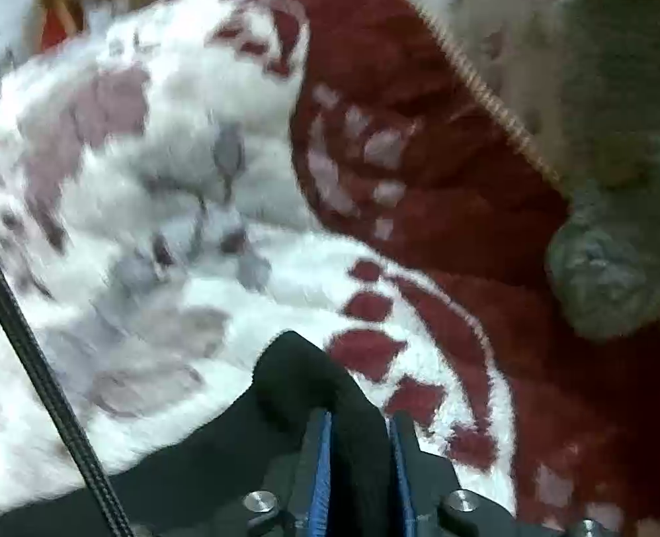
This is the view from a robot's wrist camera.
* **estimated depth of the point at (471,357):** 0.165 m
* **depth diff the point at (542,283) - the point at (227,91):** -0.061 m
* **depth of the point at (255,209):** 0.242 m
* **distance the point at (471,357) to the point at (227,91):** 0.210 m
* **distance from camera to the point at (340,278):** 0.212 m
